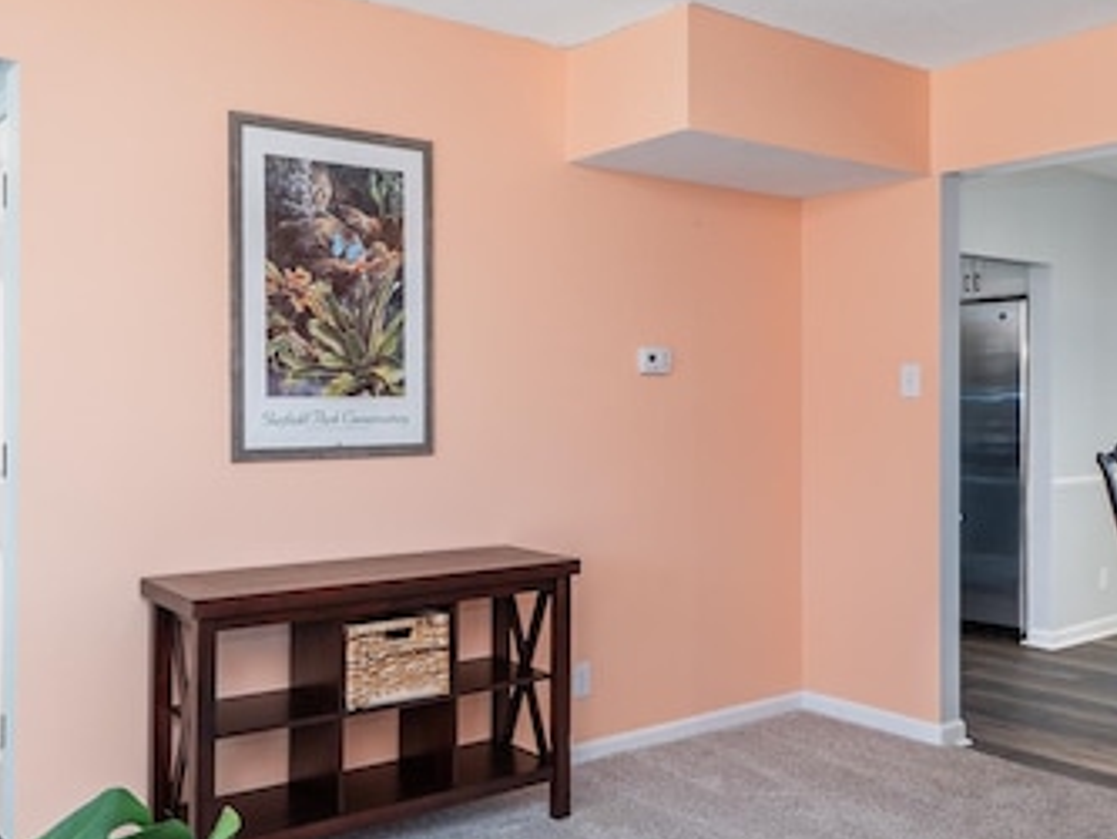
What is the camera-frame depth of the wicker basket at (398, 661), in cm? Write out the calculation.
Edges: (344, 661), (452, 661)
Physical span across the view ≈ 29.5 cm
Apparent span = 452 − 344 = 108 px
Focal length ≈ 1190 px
Distance = focal length × physical span ÷ apparent span = 1190 × 29.5 ÷ 108 = 325.0 cm
